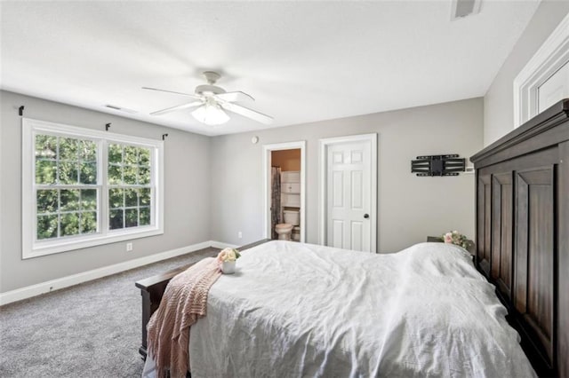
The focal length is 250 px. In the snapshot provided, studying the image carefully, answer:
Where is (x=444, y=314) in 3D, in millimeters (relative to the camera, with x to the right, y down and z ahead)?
(712, 558, 1124)

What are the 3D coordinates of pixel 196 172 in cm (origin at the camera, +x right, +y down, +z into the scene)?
(-185, -34, 531)

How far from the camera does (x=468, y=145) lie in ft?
10.5

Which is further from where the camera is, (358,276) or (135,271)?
(135,271)

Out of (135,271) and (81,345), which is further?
(135,271)

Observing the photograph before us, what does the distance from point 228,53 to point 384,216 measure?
2.96 metres

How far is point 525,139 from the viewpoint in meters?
0.87

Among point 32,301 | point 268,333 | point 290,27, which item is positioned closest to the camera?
point 268,333

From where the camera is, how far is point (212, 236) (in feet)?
18.4

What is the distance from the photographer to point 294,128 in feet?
14.9

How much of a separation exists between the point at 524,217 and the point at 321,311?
101 cm

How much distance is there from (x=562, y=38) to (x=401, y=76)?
1.33 metres

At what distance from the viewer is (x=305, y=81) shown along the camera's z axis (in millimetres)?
2652

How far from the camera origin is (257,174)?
195 inches

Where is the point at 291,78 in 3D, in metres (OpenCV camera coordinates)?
(0.07, -1.13, 2.59)

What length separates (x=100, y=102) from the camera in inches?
130

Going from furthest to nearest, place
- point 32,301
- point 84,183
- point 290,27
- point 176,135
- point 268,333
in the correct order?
point 176,135 → point 84,183 → point 32,301 → point 290,27 → point 268,333

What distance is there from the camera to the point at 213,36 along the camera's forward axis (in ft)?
6.08

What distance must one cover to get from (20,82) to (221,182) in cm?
327

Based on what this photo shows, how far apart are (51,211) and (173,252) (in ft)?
6.51

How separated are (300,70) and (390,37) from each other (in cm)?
83

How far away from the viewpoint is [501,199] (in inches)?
47.1

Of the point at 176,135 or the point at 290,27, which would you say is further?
the point at 176,135
